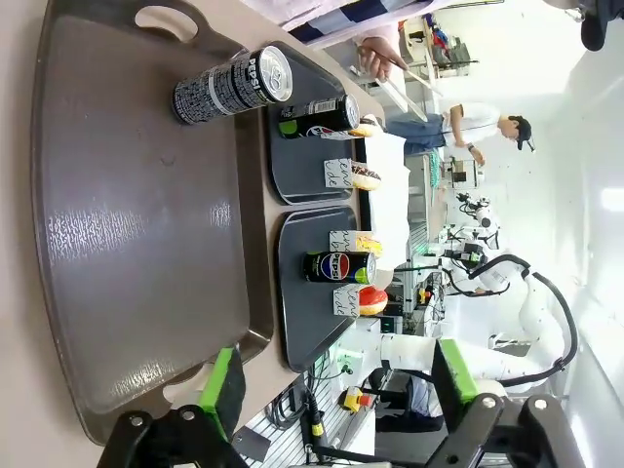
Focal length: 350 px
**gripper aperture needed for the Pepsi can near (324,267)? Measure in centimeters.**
4.8 centimeters

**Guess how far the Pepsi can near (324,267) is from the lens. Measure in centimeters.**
56.2 centimeters

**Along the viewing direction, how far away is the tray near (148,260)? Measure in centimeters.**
30.6 centimeters

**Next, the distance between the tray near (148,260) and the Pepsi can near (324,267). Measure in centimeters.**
30.9 centimeters

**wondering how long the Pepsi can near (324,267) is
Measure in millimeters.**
117 millimeters

